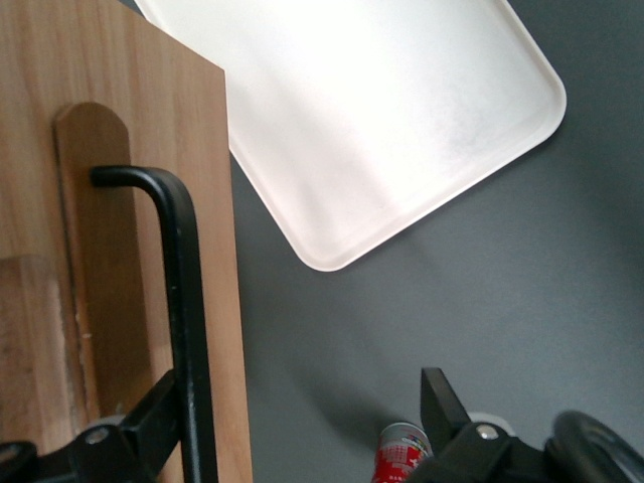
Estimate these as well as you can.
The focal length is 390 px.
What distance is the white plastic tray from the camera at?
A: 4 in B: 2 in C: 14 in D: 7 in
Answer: C
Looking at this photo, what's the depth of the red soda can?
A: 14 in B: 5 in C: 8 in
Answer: A
